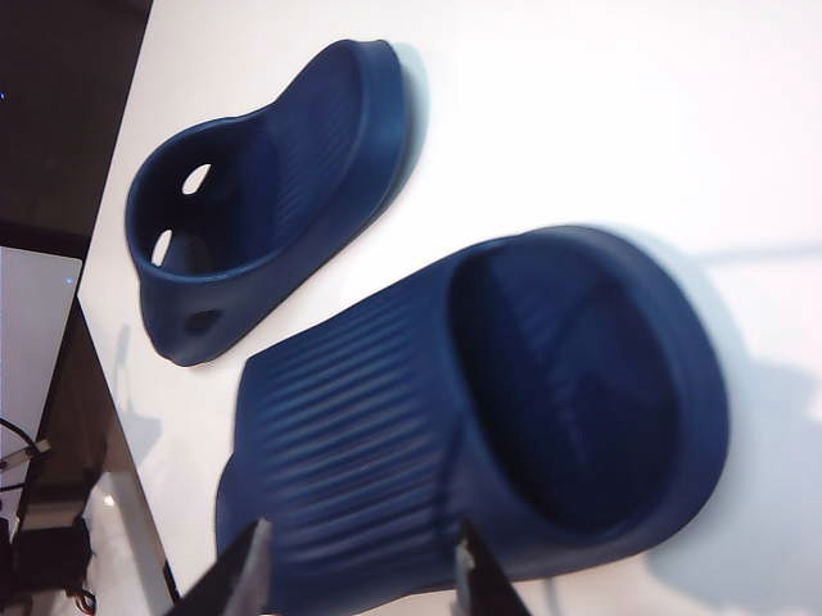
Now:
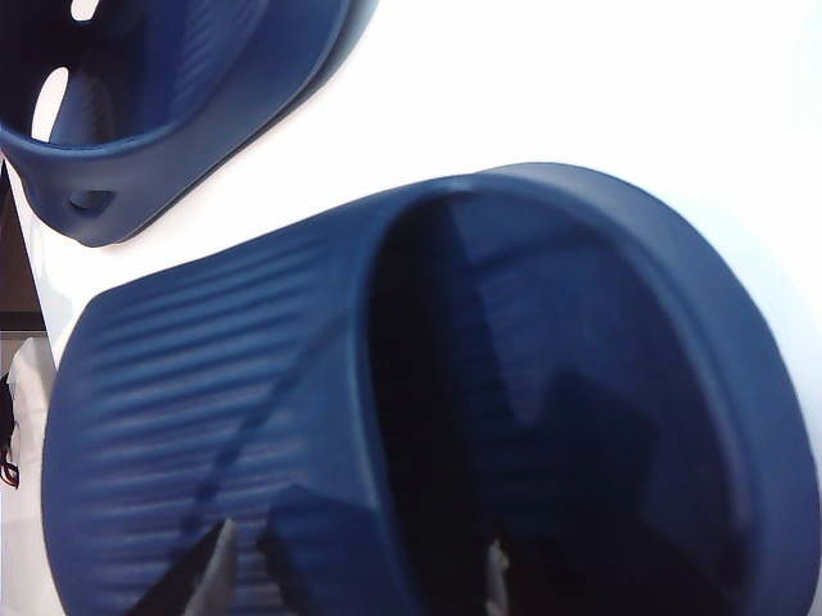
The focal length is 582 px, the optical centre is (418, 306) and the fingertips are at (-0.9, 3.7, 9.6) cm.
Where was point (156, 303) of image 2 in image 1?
[301, 355]
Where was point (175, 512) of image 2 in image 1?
[347, 479]
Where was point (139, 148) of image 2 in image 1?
[252, 270]
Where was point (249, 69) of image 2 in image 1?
[342, 199]
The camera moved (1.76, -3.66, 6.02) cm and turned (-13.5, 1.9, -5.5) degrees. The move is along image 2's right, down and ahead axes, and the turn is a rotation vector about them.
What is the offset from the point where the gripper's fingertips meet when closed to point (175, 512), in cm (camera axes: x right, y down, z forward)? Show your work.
Match in image 1: (347, 479)
Lens distortion: small
Without the rotation = (347, 479) rotated by (13.5, -1.9, 5.5) degrees = (321, 330)
Shift in y = 330 − 512 = -182 px
Pixels from centre = 330 − 306 = 24 px
Depth = (focal length × move down − pixels from centre × move ahead) ÷ shift = (582 × (-3.66) − 24 × 6.02) ÷ (-182) = (-2130.12 − 144.48) ÷ (-182) = -2274.6 ÷ (-182) = 12.5 cm
Right of the camera = (x − centre x) × depth ÷ focal length = (175 − 418) × 12.5 ÷ 582 = -5.2 cm
Down from the camera = (y − centre y) × depth ÷ focal length = (512 − 306) × 12.5 ÷ 582 = 4.4 cm
Offset = (right, down, depth) − fingertips = (-5.2, 4.4, 12.5) − (-0.9, 3.7, 9.6) = (-4.3, 0.7, 2.9) cm
Between the fingers? no
